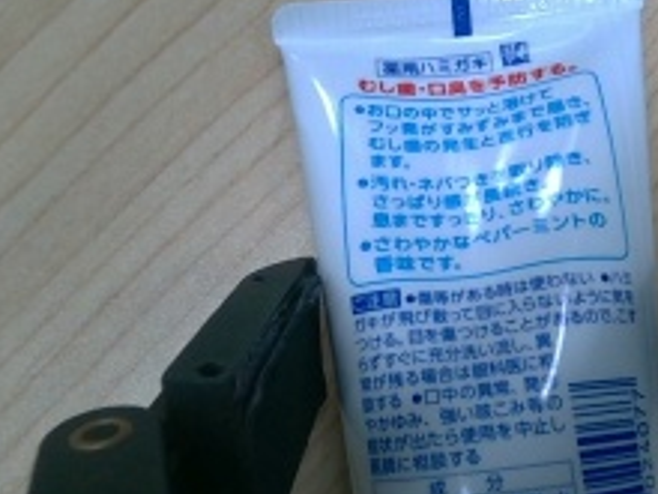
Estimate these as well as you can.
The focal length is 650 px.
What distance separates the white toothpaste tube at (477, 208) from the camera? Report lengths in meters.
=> The depth is 0.096 m.
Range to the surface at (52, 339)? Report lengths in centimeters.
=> Depth: 12.0 cm.
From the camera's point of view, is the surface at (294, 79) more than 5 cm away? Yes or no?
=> Yes.
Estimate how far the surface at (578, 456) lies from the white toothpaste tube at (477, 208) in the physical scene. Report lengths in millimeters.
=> About 40 mm.
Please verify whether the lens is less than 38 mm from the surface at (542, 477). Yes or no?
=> No.
